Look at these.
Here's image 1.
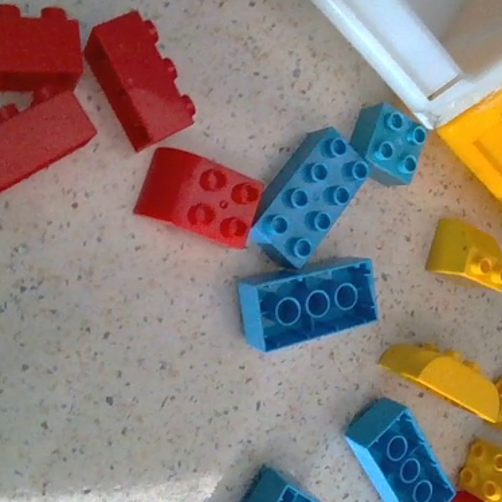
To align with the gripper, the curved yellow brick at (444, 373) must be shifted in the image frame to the left.
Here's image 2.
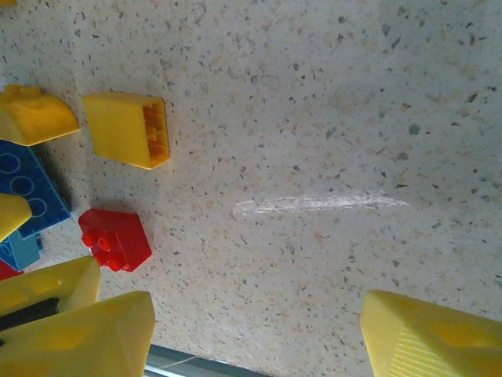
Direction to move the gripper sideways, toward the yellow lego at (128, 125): left.
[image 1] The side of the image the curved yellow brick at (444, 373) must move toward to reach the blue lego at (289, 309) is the left.
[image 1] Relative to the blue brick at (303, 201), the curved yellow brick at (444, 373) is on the right in the image.
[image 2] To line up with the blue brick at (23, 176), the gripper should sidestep left.
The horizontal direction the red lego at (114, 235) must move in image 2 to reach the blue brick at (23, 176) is left.
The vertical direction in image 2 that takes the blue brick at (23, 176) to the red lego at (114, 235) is down.
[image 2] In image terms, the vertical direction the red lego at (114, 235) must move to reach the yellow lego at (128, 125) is up.
